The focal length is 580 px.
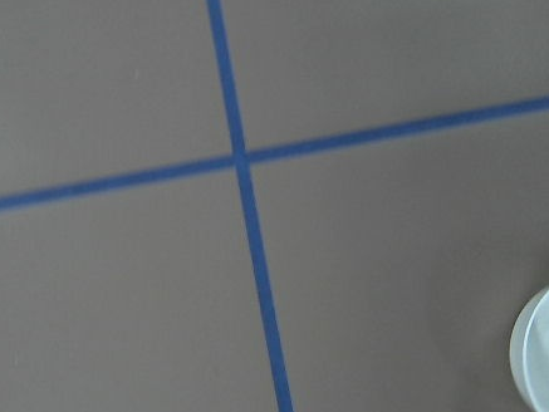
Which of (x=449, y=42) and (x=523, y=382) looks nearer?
(x=523, y=382)

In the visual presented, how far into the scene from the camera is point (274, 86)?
1.342 feet

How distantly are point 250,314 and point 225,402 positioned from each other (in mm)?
61

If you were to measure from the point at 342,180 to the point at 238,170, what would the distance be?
7.1cm

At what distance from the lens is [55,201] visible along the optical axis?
1.280 feet

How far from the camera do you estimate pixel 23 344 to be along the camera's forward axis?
1.240 ft

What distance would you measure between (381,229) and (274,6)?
17.1 centimetres

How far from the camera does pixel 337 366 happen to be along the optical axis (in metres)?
0.391

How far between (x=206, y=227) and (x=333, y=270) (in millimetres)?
91

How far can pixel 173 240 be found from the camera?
392mm

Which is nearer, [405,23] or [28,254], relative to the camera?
[28,254]

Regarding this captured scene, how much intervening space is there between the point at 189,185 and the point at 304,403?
16.6 centimetres

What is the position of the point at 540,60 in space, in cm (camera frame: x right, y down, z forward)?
(18.3, -10.0, 42.3)

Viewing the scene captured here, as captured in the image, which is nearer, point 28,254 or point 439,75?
point 28,254

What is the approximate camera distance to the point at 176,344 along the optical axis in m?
0.385

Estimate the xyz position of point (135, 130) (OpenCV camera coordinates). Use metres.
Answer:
(-0.096, -0.052, 0.399)

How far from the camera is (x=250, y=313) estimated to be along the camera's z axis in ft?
1.282

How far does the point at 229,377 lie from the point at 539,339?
0.205 metres

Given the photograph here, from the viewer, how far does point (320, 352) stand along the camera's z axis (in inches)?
15.39

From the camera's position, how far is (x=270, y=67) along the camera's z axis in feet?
1.346

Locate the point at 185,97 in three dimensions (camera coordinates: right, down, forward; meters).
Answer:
(-0.062, -0.075, 0.404)
